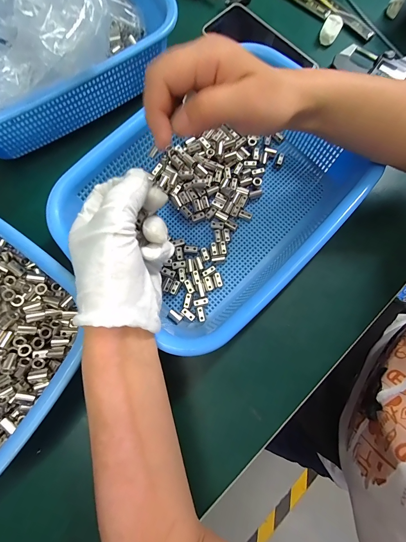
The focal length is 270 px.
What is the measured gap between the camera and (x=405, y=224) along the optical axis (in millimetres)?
320

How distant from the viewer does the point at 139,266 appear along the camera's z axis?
171 mm

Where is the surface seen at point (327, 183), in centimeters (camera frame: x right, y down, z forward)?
(14.3, -10.0, 30.9)

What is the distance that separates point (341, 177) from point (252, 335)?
0.622 ft

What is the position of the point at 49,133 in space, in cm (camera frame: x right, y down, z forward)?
(-17.9, -16.1, 31.4)

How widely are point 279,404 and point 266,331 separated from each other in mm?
71

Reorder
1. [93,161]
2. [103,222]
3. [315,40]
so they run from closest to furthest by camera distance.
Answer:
[103,222]
[93,161]
[315,40]

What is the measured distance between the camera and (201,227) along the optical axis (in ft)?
0.998

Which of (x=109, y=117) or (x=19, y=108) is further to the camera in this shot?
(x=109, y=117)

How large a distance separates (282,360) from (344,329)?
0.070 metres

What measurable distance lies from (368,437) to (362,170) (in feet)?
0.744

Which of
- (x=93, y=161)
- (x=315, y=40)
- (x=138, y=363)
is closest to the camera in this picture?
(x=138, y=363)

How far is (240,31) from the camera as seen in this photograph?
380 millimetres

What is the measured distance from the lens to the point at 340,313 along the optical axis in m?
0.280

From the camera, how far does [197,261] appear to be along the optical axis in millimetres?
284

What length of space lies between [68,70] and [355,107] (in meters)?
0.249

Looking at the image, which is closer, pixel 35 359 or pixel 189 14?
pixel 35 359

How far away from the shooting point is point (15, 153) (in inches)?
12.34

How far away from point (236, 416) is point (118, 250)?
208mm

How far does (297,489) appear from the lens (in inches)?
36.99

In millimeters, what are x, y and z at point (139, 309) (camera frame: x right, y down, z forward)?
(-40, 24, 172)

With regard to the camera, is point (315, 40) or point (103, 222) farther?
point (315, 40)

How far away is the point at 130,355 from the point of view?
0.175 metres
